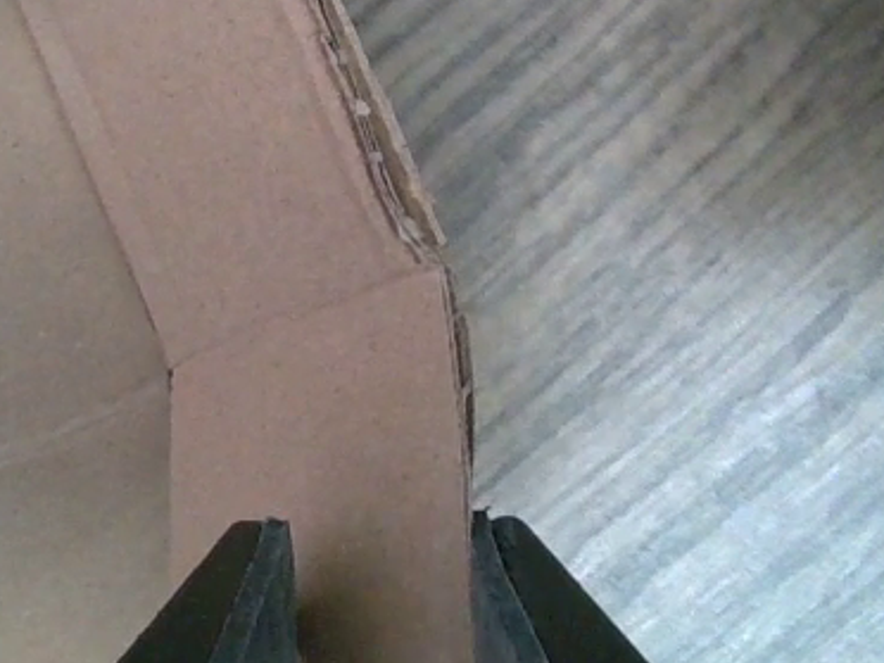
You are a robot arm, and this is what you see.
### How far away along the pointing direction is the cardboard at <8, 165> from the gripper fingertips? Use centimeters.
Approximately 4.5 centimeters

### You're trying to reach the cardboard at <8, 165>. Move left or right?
Left

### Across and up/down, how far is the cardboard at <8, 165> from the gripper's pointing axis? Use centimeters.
Left: 4.9 centimeters, up: 2.8 centimeters

